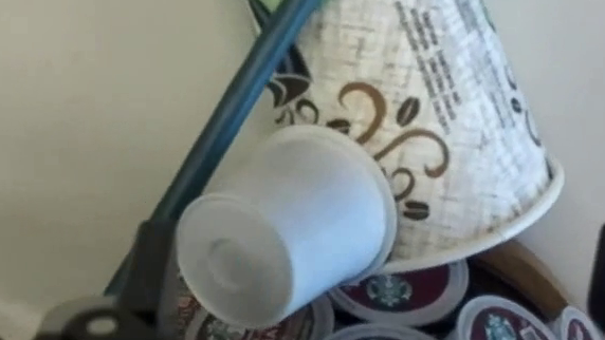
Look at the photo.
Of the two, point <363, 270> and point <292, 271>, which one is farther back? Format: JSON
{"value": "point <363, 270>"}

Distance of point <493, 68> from the lens (mm)? Format: JSON
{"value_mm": 228}

What's the z-distance of point <507, 111> from the camera (mm)? Format: JSON
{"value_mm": 229}

Need the closer of point <130, 57> and point <452, 92> to the camera. Format: JSON
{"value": "point <452, 92>"}

Tell me the distance from the camera to point <24, 111>. Answer in mm. Format: JSON
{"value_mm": 312}

